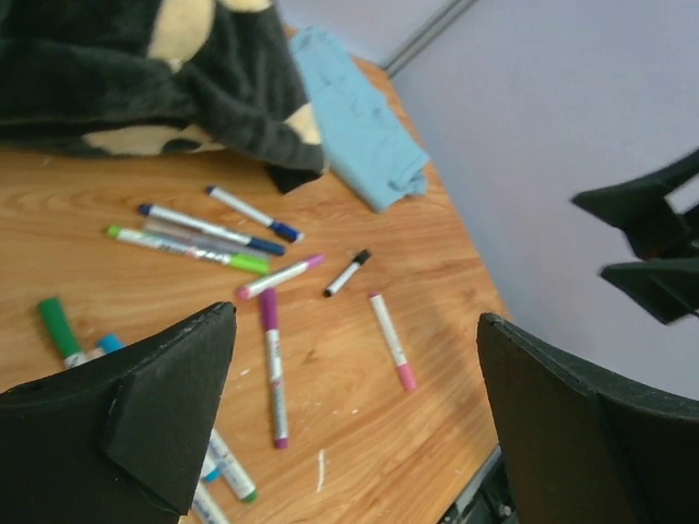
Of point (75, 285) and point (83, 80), point (75, 285) is lower.
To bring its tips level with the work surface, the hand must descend 0.212 meters.
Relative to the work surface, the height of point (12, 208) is 0.000 meters.
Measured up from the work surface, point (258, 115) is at 0.105 meters.
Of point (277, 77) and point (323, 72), point (323, 72) is lower.
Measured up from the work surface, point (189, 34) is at 0.138 meters.
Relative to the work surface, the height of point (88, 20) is 0.135 meters.
